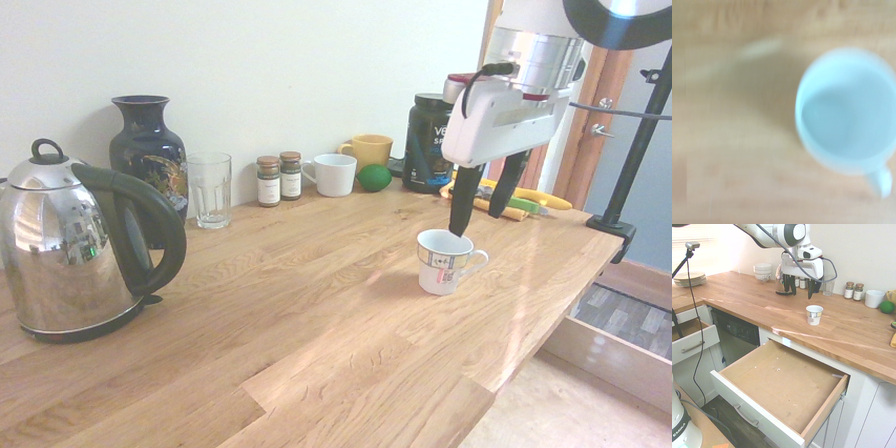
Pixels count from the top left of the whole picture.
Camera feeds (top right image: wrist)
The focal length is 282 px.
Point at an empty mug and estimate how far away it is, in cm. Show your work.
Pixel: (848, 112)
Edge pixels: (838, 171), (861, 50)
Size in pixels = sqrt((861 - 838)**2 + (171 - 50)**2) = 123 px
Physical size ~ 13.8 cm
Distance = focal length * physical size / size in pixels = 282 * 13.8 / 123 = 31.6 cm
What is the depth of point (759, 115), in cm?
30.8
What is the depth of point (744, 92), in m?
0.311
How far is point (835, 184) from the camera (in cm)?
30.0
